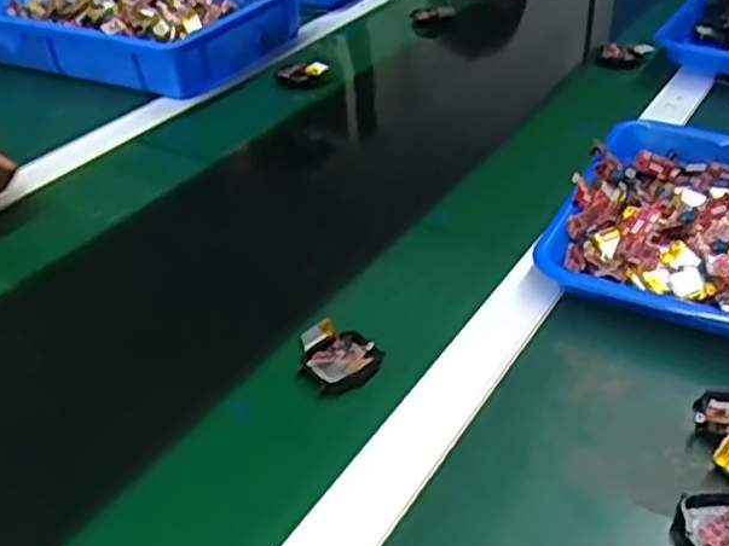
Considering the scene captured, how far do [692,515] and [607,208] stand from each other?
9.41 inches

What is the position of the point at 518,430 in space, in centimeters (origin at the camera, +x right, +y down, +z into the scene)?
(8.3, 8.6, 43.0)

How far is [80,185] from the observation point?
0.687 metres

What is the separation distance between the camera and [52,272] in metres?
0.960

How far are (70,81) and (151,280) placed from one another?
0.848ft

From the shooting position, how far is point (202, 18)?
0.912 m

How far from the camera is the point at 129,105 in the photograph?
0.846 m

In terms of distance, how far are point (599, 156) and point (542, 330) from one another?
17.5cm

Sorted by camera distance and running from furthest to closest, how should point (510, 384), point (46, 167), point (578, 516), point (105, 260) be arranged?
point (105, 260)
point (46, 167)
point (510, 384)
point (578, 516)

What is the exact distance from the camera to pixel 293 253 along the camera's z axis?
1563 mm

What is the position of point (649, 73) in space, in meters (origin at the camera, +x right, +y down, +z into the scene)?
(0.312, -0.219, 0.850)

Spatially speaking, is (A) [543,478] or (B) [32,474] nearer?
(A) [543,478]

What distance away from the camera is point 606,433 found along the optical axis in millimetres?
440

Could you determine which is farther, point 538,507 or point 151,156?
point 151,156

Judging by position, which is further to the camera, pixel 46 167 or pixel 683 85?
pixel 683 85

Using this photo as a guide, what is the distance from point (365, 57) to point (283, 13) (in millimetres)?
1706

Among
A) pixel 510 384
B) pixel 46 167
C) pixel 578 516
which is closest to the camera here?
pixel 578 516

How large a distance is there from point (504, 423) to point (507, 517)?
0.182 ft

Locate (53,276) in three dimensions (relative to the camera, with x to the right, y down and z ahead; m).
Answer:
(-0.366, 0.003, 0.958)

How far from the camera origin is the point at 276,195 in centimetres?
151.9

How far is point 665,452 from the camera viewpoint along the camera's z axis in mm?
429

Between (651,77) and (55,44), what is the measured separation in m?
0.642

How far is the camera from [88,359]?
101.0 cm
